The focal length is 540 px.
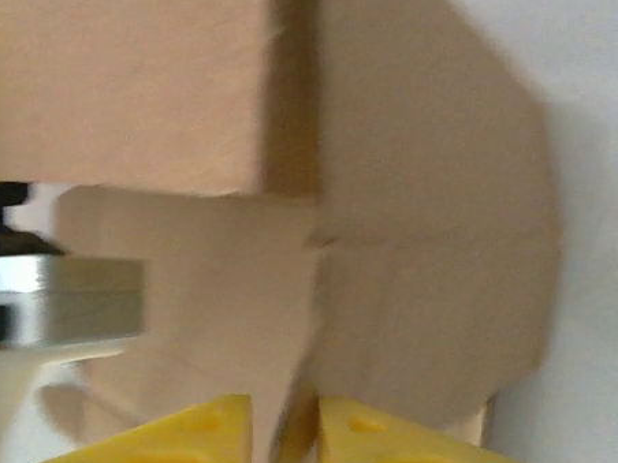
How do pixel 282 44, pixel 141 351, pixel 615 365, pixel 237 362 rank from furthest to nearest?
pixel 141 351 > pixel 237 362 > pixel 615 365 > pixel 282 44

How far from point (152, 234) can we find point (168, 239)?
0.015 metres

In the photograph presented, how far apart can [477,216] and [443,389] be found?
4.7 cm

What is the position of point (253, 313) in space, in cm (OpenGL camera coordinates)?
(-3.0, -4.4, -28.7)

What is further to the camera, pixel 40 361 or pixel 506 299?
pixel 506 299

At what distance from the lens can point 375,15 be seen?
94 millimetres

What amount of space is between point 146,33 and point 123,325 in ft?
0.259

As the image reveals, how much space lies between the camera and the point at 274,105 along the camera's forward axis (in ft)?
0.280

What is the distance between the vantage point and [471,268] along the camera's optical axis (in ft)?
0.468

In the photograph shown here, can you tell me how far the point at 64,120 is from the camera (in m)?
0.116

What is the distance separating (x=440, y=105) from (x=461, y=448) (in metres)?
0.074

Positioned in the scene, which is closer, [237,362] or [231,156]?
[231,156]

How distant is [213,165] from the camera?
0.089m

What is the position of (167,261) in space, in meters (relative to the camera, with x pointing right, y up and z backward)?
(-0.086, -0.018, -0.323)

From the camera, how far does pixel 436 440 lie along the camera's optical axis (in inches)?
2.95

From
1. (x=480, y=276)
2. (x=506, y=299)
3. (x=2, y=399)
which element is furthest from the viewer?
(x=506, y=299)

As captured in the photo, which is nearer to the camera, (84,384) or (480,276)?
(480,276)

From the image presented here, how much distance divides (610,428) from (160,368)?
242mm

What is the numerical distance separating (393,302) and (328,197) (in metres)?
0.032

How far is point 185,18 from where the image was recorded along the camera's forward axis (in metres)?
0.093

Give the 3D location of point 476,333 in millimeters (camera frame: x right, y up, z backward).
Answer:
(47, -29, -155)

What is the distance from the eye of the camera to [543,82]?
0.680ft

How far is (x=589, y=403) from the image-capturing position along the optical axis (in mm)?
204
